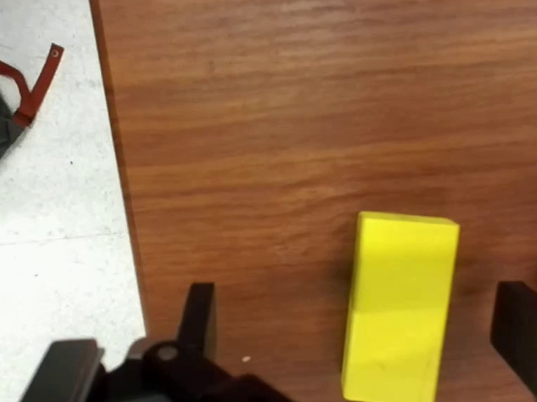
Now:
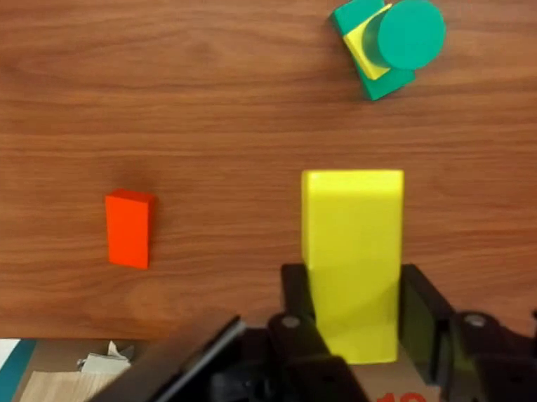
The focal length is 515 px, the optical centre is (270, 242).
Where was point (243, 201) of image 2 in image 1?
out of view
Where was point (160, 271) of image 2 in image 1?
out of view
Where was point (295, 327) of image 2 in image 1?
on the gripper
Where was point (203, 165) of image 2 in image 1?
out of view
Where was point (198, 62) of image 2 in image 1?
out of view
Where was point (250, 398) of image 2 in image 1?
on the gripper
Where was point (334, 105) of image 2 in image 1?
out of view
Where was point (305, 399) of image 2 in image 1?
on the gripper
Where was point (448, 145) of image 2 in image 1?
out of view
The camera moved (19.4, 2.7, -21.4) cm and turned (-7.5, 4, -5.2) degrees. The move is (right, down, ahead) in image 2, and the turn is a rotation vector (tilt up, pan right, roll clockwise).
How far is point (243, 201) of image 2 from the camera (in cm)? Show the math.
Same point in image 1: out of view, so can't triangulate
Estimated depth ≈ 37.6 cm
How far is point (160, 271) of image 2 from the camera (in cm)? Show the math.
Same point in image 1: out of view, so can't triangulate
Estimated depth ≈ 39.9 cm
